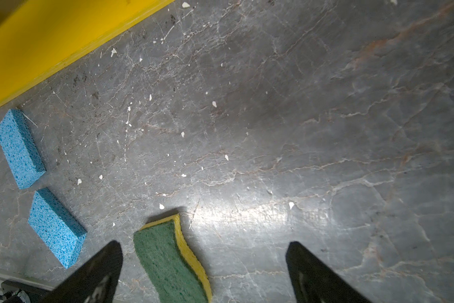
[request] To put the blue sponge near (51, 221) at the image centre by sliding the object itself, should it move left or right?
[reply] Right.
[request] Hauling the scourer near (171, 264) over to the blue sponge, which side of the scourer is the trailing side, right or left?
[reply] Right.
